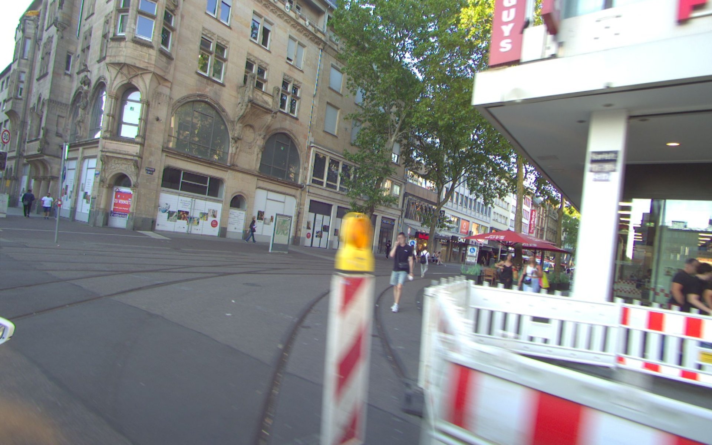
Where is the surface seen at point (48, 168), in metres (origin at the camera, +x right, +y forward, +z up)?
(-22.93, 27.16, 4.55)

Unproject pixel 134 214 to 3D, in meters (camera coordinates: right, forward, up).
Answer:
(-13.25, 21.74, 1.03)

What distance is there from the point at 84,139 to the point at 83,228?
6966 mm

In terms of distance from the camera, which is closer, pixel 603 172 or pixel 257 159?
pixel 603 172

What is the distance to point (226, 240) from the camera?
2697 centimetres

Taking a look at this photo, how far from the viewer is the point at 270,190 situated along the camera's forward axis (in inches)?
1167

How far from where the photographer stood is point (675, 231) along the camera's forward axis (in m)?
8.42

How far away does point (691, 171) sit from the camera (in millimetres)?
8250

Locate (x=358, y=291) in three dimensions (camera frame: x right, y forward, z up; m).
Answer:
(0.02, 11.92, -1.84)

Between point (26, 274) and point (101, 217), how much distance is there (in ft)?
52.8

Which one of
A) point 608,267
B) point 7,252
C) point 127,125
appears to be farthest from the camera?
point 127,125

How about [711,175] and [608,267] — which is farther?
[711,175]

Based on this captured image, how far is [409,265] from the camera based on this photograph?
8.70 meters

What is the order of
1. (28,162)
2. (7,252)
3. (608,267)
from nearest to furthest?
1. (608,267)
2. (7,252)
3. (28,162)

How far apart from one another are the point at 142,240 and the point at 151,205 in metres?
3.49

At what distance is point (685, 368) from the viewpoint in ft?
21.6

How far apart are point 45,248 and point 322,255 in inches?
764

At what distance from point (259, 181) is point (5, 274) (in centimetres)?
2160

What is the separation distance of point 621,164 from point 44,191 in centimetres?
3779

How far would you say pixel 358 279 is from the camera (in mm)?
15590

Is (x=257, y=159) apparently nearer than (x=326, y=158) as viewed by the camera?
Yes

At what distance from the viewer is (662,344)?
6271 mm

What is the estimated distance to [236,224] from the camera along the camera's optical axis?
2753cm
